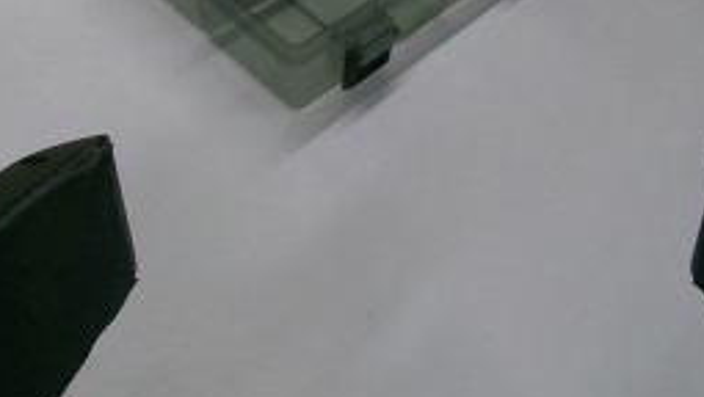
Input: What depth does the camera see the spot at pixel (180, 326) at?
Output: ~21.2 centimeters
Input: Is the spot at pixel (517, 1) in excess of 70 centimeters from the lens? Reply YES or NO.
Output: NO
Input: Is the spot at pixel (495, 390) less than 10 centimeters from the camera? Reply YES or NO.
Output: NO
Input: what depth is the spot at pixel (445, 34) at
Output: ~29.8 centimeters
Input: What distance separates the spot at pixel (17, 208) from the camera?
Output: ~6.9 centimeters
